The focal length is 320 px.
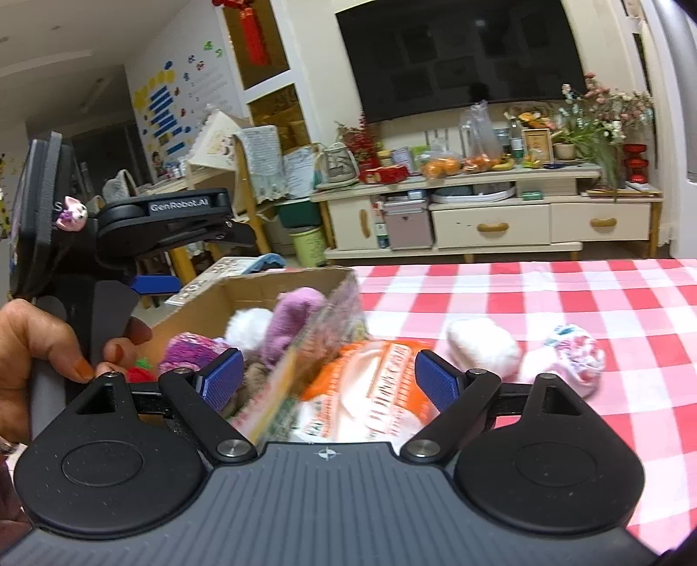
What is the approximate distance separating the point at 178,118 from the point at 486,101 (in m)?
2.241

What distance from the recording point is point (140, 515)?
0.032 meters

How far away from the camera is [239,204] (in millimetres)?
1685

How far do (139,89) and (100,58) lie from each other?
23.58 inches

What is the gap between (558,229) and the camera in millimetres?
1113

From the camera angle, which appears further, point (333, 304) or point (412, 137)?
point (412, 137)

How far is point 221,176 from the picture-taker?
5.220 ft

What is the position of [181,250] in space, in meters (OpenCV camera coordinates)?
(-0.837, -0.123, 1.655)

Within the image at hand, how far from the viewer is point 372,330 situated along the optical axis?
0.416 meters

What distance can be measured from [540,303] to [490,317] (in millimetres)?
76

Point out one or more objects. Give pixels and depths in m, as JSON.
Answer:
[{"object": "orange packet", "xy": [374, 392], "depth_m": 0.214}, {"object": "checked tabletop", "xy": [566, 304], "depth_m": 0.333}, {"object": "magenta knit", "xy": [191, 348], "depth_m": 0.250}]

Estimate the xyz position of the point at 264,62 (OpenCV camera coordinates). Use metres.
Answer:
(-0.418, -1.311, 1.665)

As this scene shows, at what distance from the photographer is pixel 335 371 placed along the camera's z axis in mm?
243

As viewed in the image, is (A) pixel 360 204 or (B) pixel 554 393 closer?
(B) pixel 554 393

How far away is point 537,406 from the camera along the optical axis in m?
0.061

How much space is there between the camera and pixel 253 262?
0.778 meters

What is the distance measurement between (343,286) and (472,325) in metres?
0.135

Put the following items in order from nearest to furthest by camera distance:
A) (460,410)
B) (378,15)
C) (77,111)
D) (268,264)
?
(460,410) → (268,264) → (378,15) → (77,111)
